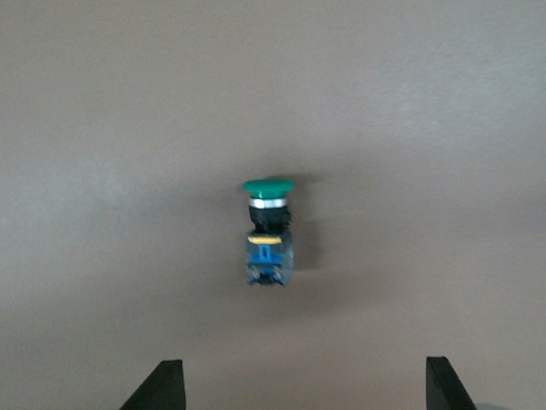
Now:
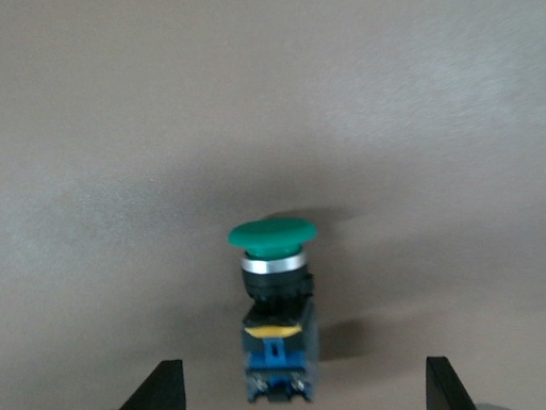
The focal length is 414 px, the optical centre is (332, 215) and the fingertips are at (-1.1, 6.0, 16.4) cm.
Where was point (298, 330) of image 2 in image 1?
[279, 241]
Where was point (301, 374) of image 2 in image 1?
[279, 268]
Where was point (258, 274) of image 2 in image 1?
[257, 208]
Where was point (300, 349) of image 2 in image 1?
[279, 253]
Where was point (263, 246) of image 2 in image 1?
[262, 191]
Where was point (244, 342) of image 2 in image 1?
[247, 246]
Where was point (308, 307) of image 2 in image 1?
[286, 231]
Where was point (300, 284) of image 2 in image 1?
[282, 216]
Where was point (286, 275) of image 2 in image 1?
[274, 209]
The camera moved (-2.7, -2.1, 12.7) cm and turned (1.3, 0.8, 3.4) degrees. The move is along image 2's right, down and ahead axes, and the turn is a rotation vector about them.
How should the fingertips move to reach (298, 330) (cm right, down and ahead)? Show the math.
In image 1: (279, 241)
Lens distortion: small
With the camera's turn undone = (279, 241) rotated by (-1.3, -0.8, -3.4) degrees = (275, 254)
Shift in y = 254 - 330 = -76 px
Pixels from centre = 254 - 215 = 39 px
Depth = (focal length × move down - pixels from centre × move ahead) / shift = (414 × (-2.1) - 39 × 12.7) / (-76) = (-869.4 - 495.3) / (-76) = -1364.7 / (-76) = 18.0 cm
Right of the camera = (x - centre x) × depth / focal length = (298 - 332) × 18.0 / 414 = -1.5 cm
Down from the camera = (y - centre y) × depth / focal length = (330 - 215) × 18.0 / 414 = 5.0 cm
From the fingertips = (right, down, depth) - fingertips = (-1.5, 5.0, 18.0) - (-1.1, 6.0, 16.4) = (-0.4, -1.0, 1.6) cm
Would the fingertips close on that exact spot? no
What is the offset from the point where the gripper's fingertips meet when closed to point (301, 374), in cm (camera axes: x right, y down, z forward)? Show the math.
In image 1: (279, 268)
Lens distortion: small
With the camera's turn undone = (279, 268) rotated by (-1.3, -0.8, -3.4) degrees = (276, 281)
Shift in y = 281 - 374 = -93 px
Pixels from centre = 281 - 215 = 66 px
Depth = (focal length × move down - pixels from centre × move ahead) / shift = (414 × (-2.1) - 66 × 12.7) / (-93) = (-869.4 - 838.2) / (-93) = -1707.6 / (-93) = 18.4 cm
Right of the camera = (x - centre x) × depth / focal length = (301 - 332) × 18.4 / 414 = -1.4 cm
Down from the camera = (y - centre y) × depth / focal length = (374 - 215) × 18.4 / 414 = 7.1 cm
From the fingertips = (right, down, depth) - fingertips = (-1.4, 7.1, 18.4) - (-1.1, 6.0, 16.4) = (-0.3, 1.1, 2.0) cm
Would the fingertips close on that exact spot? no
